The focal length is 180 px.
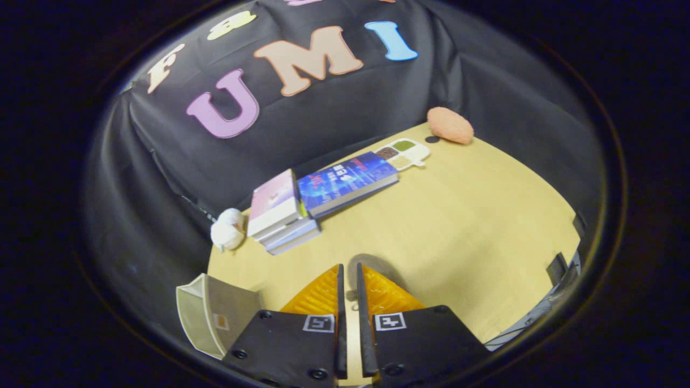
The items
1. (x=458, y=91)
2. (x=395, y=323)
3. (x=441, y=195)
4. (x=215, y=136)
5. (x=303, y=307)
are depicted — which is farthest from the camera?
(x=458, y=91)

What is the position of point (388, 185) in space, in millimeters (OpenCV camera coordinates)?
(112, -52, 507)

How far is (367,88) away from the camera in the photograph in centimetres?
62.5

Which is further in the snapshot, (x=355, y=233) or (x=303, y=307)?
(x=355, y=233)

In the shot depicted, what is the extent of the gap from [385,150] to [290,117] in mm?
429

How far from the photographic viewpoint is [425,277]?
295 millimetres

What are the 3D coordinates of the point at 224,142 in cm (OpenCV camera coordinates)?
(-56.6, -30.3, 60.7)

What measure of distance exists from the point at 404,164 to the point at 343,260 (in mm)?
384

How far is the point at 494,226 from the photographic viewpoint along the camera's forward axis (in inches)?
12.00

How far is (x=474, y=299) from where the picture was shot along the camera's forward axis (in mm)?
216

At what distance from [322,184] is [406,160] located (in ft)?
0.952

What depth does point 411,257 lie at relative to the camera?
13.36 inches

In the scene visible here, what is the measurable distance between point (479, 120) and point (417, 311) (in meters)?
1.072

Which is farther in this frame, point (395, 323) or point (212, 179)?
point (212, 179)

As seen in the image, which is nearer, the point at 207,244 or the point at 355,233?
the point at 355,233

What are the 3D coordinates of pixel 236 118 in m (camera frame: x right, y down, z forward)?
(-0.483, -0.405, 0.559)

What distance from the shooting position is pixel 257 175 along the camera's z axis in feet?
2.537

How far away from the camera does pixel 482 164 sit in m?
0.452

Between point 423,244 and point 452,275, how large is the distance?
0.338 ft

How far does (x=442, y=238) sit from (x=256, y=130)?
0.805 meters

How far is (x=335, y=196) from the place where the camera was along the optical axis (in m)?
0.464

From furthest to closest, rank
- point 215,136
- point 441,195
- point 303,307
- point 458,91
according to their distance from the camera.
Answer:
point 458,91, point 215,136, point 441,195, point 303,307

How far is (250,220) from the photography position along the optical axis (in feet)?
1.526
